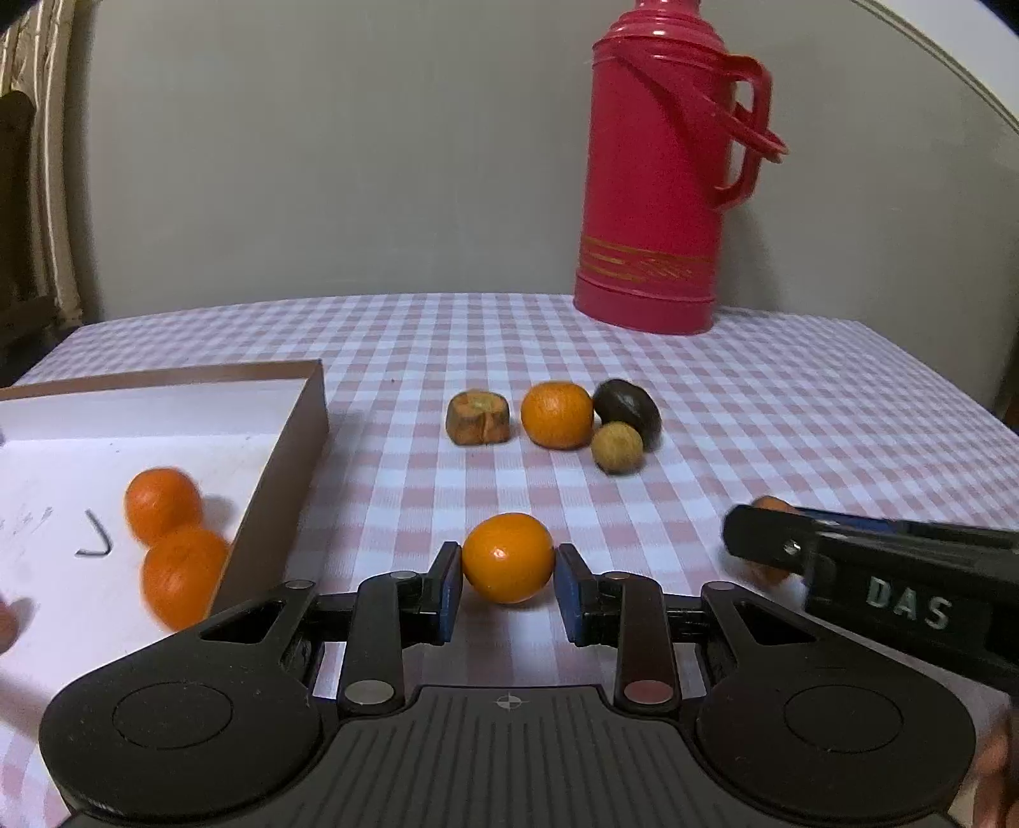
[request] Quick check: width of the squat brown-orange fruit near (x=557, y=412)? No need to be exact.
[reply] 0.04 m
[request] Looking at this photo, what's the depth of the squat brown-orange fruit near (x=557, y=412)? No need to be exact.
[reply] 0.24 m
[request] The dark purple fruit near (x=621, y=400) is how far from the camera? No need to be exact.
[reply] 0.24 m
